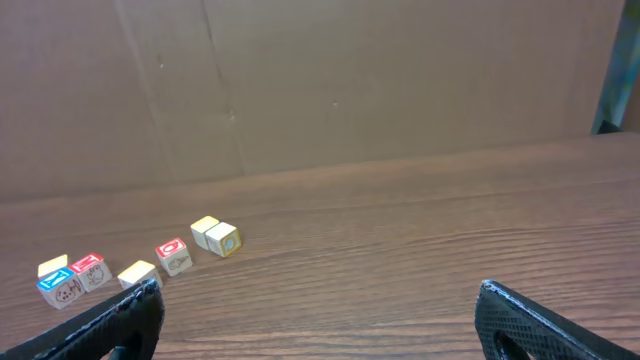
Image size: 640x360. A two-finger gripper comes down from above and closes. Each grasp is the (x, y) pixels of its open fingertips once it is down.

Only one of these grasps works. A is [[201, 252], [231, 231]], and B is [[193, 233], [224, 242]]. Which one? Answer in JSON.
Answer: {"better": "A", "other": "finger_hits_object"}

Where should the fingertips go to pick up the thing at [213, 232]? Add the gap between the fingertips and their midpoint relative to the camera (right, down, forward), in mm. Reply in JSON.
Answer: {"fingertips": [[218, 260], [243, 234]], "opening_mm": 54, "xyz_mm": [-112, 89, 424]}

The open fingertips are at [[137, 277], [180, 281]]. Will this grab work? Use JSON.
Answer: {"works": false, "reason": "slips"}

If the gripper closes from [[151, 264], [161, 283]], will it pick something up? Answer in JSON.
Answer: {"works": false, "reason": "slips"}

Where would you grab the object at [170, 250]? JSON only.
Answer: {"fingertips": [[150, 265], [189, 271]]}

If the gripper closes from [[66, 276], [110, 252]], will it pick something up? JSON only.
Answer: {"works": false, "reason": "finger_hits_object"}

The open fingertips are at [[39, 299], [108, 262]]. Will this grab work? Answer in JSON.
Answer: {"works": true}

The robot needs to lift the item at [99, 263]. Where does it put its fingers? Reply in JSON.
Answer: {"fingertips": [[40, 305], [109, 264]]}

